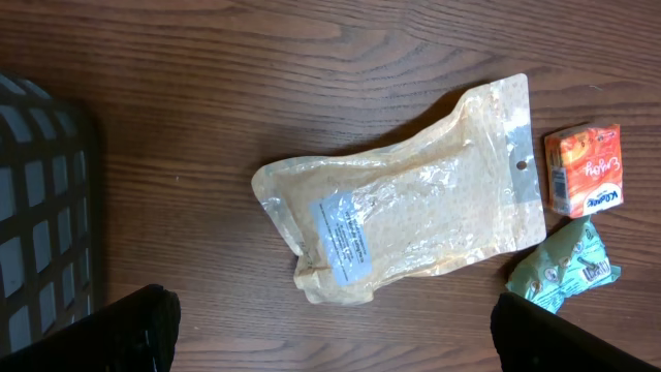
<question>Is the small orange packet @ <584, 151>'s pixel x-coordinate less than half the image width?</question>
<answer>no</answer>
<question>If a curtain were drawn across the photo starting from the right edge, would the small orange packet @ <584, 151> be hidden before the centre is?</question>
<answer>yes</answer>
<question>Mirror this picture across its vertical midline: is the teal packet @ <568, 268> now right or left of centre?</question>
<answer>left</answer>
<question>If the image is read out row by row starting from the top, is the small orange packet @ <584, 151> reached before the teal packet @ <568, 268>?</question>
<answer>yes</answer>
